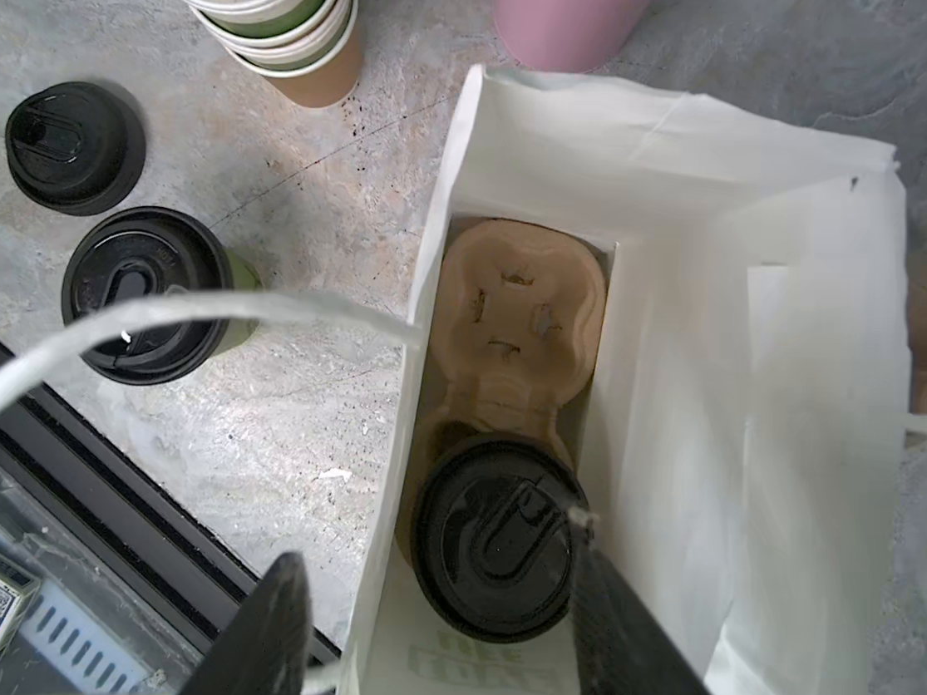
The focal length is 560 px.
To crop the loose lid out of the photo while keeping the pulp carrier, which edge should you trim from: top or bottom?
top
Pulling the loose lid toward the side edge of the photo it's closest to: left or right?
left
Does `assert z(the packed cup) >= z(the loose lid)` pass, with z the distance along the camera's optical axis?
no
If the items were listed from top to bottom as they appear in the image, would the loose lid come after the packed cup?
no
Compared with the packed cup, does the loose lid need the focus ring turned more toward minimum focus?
no
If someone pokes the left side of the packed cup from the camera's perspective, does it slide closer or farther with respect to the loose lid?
farther
